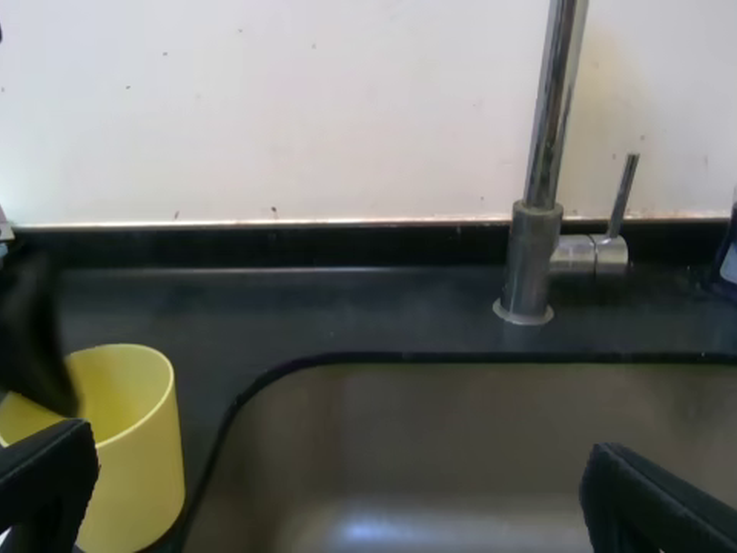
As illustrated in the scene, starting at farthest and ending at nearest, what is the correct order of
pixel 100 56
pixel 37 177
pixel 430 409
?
pixel 37 177 → pixel 100 56 → pixel 430 409

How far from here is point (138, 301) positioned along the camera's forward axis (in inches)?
18.12

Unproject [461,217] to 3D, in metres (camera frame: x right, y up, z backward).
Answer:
(0.089, 0.057, -0.495)

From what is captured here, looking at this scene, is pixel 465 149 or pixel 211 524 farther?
pixel 465 149

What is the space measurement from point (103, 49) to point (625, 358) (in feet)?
1.627

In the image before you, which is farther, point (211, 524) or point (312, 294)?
point (312, 294)

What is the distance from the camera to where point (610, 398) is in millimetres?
369

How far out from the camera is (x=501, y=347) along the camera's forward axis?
0.382 metres

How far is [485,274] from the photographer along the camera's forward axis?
49.4 cm

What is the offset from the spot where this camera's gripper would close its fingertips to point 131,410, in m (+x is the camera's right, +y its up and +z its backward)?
(-0.125, -0.038, -0.170)

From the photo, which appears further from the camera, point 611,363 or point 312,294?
point 312,294

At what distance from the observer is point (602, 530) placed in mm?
93

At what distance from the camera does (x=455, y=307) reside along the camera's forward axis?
0.438 m

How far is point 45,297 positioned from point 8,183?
34.1cm

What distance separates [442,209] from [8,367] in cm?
37.8

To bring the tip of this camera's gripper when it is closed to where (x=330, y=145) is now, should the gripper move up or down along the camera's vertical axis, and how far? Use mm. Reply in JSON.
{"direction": "up", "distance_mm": 157}

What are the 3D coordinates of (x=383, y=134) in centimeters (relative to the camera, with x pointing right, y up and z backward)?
(1.3, 12.9, -46.1)

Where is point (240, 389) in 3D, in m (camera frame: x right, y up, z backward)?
(-0.089, -0.079, -0.344)

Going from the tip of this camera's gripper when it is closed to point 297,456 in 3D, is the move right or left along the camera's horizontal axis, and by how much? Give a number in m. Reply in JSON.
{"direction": "left", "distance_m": 0.043}

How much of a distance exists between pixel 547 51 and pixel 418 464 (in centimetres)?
29.1

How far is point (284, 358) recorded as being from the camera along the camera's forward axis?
14.75 inches

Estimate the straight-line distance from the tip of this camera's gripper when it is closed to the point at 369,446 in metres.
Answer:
0.270

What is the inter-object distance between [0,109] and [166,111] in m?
0.160

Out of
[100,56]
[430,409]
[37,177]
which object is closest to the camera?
[430,409]

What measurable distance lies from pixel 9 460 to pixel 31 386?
7.01 inches

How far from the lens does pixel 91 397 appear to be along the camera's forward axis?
258mm

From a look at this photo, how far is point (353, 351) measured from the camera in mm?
381
